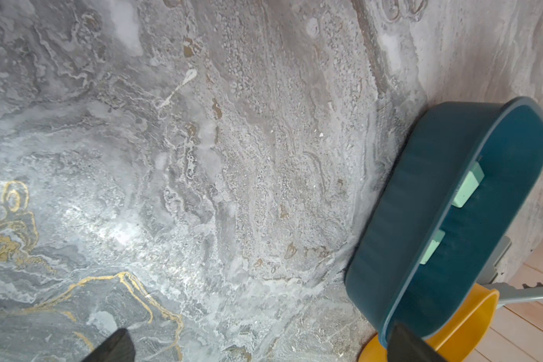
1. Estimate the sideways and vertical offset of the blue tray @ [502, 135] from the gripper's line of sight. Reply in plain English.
Go 25.1 centimetres right and 1.1 centimetres up.
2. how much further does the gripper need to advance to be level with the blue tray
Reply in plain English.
20.0 centimetres along the approach axis.
